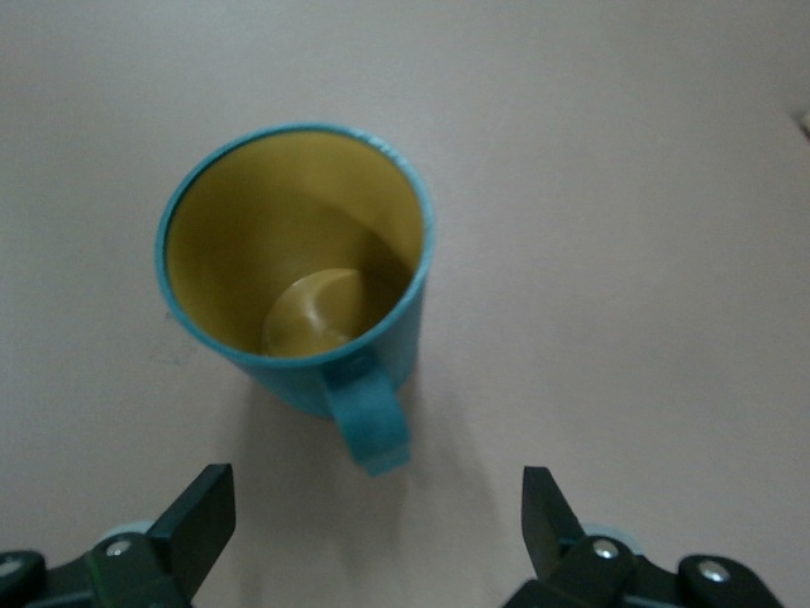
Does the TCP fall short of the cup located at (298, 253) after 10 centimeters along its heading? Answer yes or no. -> no
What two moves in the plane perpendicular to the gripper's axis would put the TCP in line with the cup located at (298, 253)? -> 4.1 centimeters left and 8.2 centimeters up
